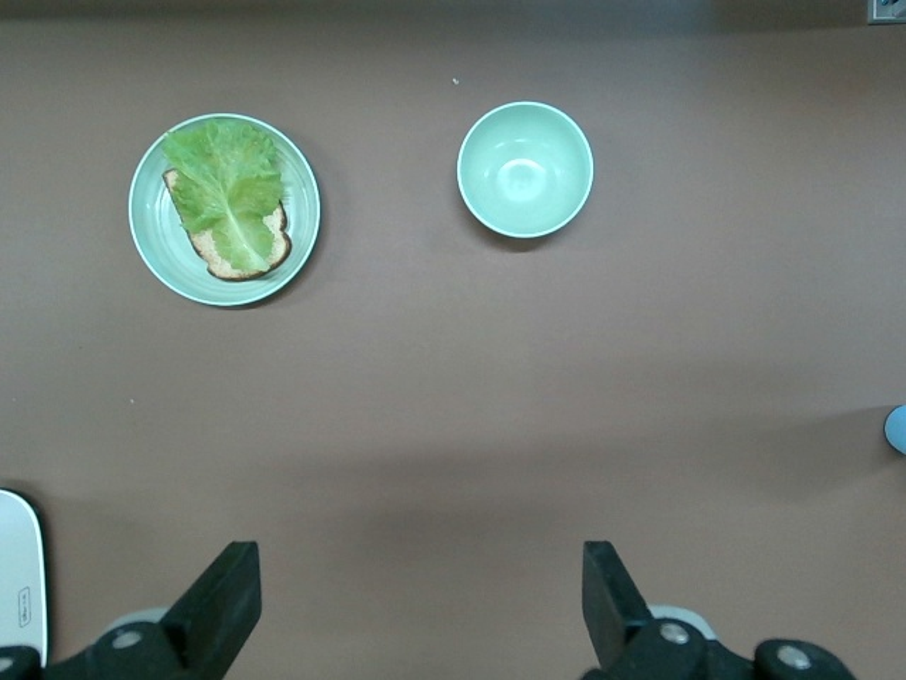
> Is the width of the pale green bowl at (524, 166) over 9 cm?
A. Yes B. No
A
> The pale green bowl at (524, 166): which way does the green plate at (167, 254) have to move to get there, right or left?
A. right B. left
A
